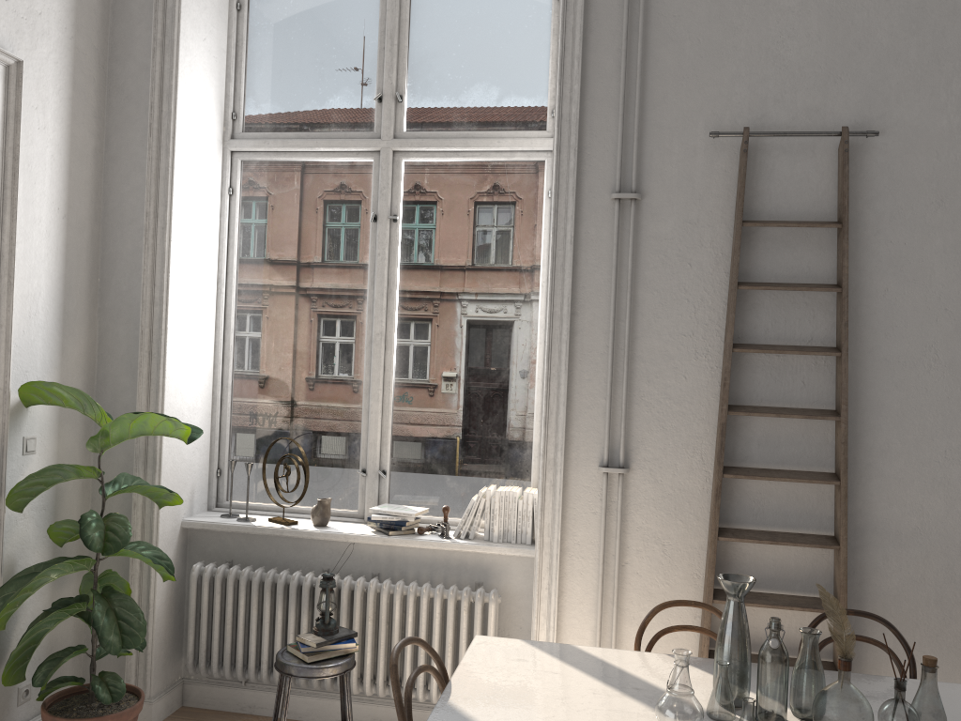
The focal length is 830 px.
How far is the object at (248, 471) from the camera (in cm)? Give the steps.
Endpoints: (246, 462), (246, 523)
Actual size ≈ 30.4 cm
Size in the image = 523 − 462 = 61 px
Depth = focal length × actual size / size in the image = 830 × 30.4 / 61 = 413.6 cm
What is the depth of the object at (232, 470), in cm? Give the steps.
Endpoints: (238, 457), (228, 518)
Actual size ≈ 31.5 cm
Size in the image = √((238 − 228)² + (518 − 457)²) = 62 px
Depth = focal length × actual size / size in the image = 830 × 31.5 / 62 = 421.7 cm
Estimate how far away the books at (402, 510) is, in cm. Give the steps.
Endpoints: (369, 510), (428, 511)
Actual size ≈ 28.6 cm
Size in the image = √((428 − 369)² + (511 − 510)²) = 59 px
Depth = focal length × actual size / size in the image = 830 × 28.6 / 59 = 402.3 cm
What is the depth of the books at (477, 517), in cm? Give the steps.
Endpoints: (486, 488), (472, 539)
Actual size ≈ 25.8 cm
Size in the image = √((486 − 472)² + (539 − 488)²) = 53 px
Depth = focal length × actual size / size in the image = 830 × 25.8 / 53 = 404.0 cm
